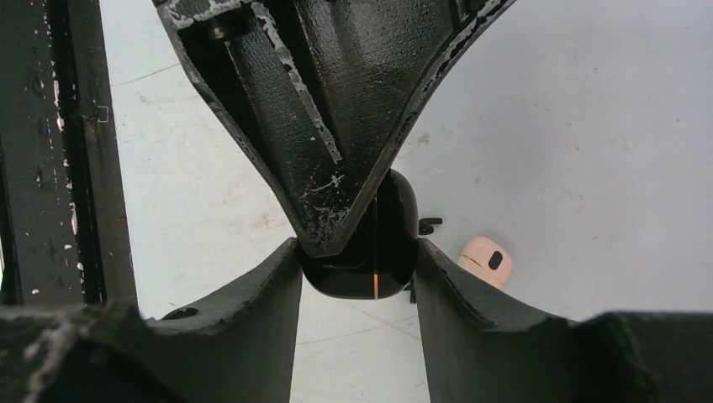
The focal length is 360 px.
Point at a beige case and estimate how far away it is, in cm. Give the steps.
Position in the image: (483, 259)
Opposite edges: (465, 247), (509, 273)
Size in pixels = sqrt((509 - 465)**2 + (273 - 247)**2) = 51 px
Physical size ~ 5.1 cm
Distance from the camera = focal length * physical size / size in pixels = 360 * 5.1 / 51 = 36.0 cm
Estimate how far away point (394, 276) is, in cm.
13.1
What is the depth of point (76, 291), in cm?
27.6
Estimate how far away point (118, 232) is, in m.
0.289
